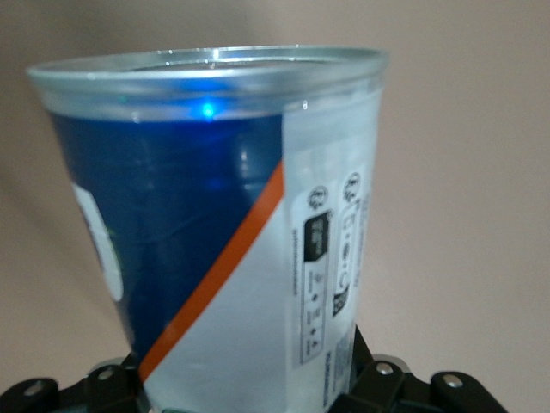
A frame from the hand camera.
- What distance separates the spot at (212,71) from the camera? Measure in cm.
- 8 cm
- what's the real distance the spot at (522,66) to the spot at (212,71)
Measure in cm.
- 22 cm
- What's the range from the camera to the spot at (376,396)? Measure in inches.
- 4 in
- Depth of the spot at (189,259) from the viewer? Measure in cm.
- 8 cm
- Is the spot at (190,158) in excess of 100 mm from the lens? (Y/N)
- N
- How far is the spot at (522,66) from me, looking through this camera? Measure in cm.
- 20 cm
